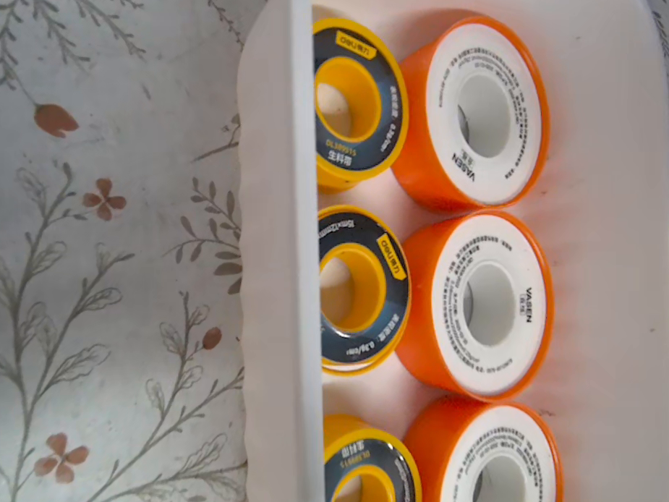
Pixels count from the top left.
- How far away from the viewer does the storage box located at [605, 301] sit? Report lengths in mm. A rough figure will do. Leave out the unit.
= 214
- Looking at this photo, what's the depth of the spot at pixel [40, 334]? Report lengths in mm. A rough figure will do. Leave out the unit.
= 133
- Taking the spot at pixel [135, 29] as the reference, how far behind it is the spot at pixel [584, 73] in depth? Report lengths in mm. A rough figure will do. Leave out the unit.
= 58
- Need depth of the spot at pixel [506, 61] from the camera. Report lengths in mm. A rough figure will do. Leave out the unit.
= 214
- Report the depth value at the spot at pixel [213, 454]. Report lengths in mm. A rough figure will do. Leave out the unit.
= 159
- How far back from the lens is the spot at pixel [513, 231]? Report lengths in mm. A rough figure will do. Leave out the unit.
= 208
